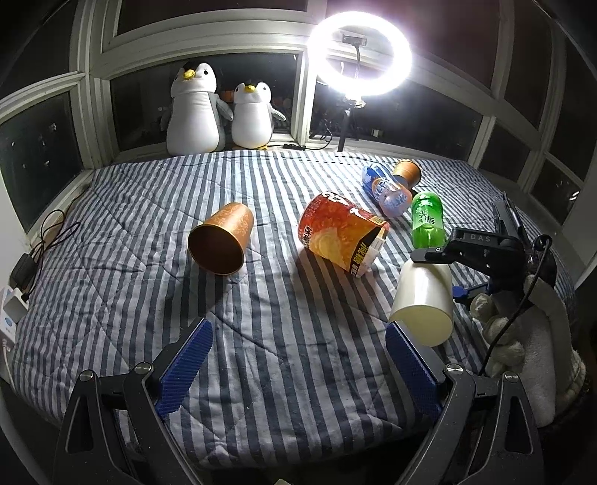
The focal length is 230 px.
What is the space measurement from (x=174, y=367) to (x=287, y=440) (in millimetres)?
156

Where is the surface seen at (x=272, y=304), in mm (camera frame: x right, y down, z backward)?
(-31, 58, -260)

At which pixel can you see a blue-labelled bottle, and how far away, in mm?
[386, 190], 396 mm

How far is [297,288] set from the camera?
0.280 meters

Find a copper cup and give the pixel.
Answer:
(221, 238)

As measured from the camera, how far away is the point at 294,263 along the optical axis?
0.309 meters

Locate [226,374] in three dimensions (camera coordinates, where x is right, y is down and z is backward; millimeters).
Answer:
(-72, 118, -196)

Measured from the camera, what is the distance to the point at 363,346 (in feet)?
0.760

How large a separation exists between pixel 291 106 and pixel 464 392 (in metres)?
0.803

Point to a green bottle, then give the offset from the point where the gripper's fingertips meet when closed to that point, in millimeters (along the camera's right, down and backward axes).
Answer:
(427,220), offset (211, -90, -203)

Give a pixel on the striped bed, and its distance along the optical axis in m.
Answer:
(261, 335), 0.229 m

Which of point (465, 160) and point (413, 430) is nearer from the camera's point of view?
point (413, 430)

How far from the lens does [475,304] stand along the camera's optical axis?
19.3 cm

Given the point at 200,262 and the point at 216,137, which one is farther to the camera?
the point at 216,137

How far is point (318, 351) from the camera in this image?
8.77 inches

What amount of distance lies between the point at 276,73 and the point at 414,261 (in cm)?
68.2

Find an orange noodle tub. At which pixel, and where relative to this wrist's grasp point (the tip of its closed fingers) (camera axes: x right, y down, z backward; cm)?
[341, 235], offset (4.9, -5.7, -13.2)

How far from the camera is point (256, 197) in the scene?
420 mm

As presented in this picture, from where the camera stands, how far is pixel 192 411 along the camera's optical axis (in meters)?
0.163

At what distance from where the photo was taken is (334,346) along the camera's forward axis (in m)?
0.228

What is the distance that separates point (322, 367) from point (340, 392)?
0.033 metres

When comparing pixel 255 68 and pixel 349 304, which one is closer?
pixel 349 304
